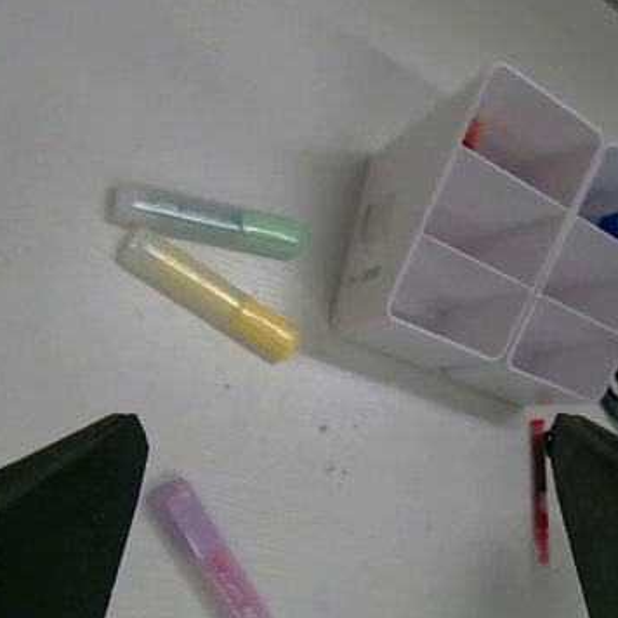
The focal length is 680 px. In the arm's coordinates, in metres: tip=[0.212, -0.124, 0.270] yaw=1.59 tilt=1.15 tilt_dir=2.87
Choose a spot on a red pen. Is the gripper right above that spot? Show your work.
Red pen: pixel (535, 422)
Where the gripper would land: (107, 455)
Error right in the image ≈ 0.326 m
Error up in the image ≈ 0.029 m
Image right, in the arm's axes = (cos(yaw), sin(yaw)) = (cos(1.59), sin(1.59)) = (-0.019, 1.000)
Image up, in the arm's axes = (-sin(yaw), cos(yaw)) = (-1.000, -0.019)
Move = error right × image right + error up × image up = 0.326 × (-0.019, 1.000) + 0.029 × (-1.000, -0.019) = (-0.035, 0.325) m
New position = tip + move = (0.212, -0.124) + (-0.035, 0.325) = (0.177, 0.201) m
Length of the move = √((-0.035)² + 0.325²) = 0.327 m
Lined up (within 0.02 m)? 0.327 ≥ 0.02, so no
